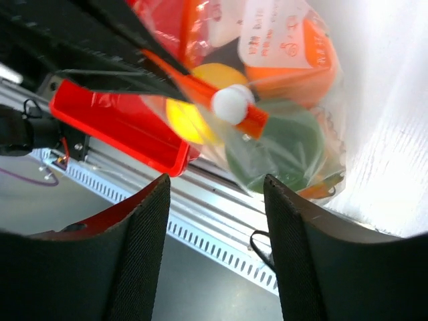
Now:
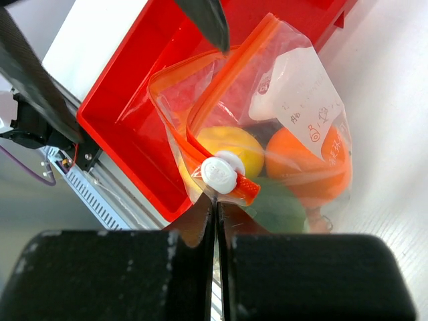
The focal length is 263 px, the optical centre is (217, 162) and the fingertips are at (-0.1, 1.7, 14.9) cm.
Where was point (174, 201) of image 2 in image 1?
[171, 158]
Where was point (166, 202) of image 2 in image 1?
[164, 161]
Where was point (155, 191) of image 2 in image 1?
[151, 155]
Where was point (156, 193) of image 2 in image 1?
[152, 157]
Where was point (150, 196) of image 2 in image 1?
[147, 161]
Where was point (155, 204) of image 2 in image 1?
[155, 167]
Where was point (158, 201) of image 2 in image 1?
[156, 163]
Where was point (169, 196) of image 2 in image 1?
[165, 154]
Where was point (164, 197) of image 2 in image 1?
[160, 157]
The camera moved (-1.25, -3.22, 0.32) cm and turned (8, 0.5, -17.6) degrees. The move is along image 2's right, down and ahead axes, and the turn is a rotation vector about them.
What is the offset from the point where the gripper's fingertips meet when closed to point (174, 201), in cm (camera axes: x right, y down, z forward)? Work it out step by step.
In image 1: (171, 158)
Lens distortion: small
Corrected for the turn = (171, 158) rotated by (-8, -0.5, 17.6) degrees = (166, 180)
Disparity in y = 180 - 201 = -21 px
Pixels from centre = 180 - 162 = 18 px
Depth = (focal length * move down - pixels from centre * move ahead) / disparity = (263 * (-3.22) - 18 * 0.32) / (-21) = (-846.86 - 5.76) / (-21) = -852.62 / (-21) = 40.6 cm
Right of the camera = (x - centre x) * depth / focal length = (174 - 217) * 40.6 / 263 = -6.6 cm
Down from the camera = (y - centre y) * depth / focal length = (201 - 162) * 40.6 / 263 = 6.0 cm
From the fingertips = (right, down, depth) - fingertips = (-6.6, 6.0, 40.6) - (-0.1, 1.7, 14.9) = (-6.5, 4.3, 25.7) cm
If I closed now, would that point be between the fingertips? no
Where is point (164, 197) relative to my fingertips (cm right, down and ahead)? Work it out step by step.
In image 1: (160, 157)
Lens distortion: small
Corrected for the turn = (160, 157) rotated by (-8, -0.5, 17.6) degrees = (156, 176)
Disparity in y = 176 - 197 = -21 px
Pixels from centre = 176 - 162 = 14 px
Depth = (focal length * move down - pixels from centre * move ahead) / disparity = (263 * (-3.22) - 14 * 0.32) / (-21) = (-846.86 - 4.48) / (-21) = -851.34 / (-21) = 40.5 cm
Right of the camera = (x - centre x) * depth / focal length = (164 - 217) * 40.5 / 263 = -8.2 cm
Down from the camera = (y - centre y) * depth / focal length = (197 - 162) * 40.5 / 263 = 5.4 cm
From the fingertips = (right, down, depth) - fingertips = (-8.2, 5.4, 40.5) - (-0.1, 1.7, 14.9) = (-8.1, 3.7, 25.6) cm
If I closed now, would that point be between the fingertips? no
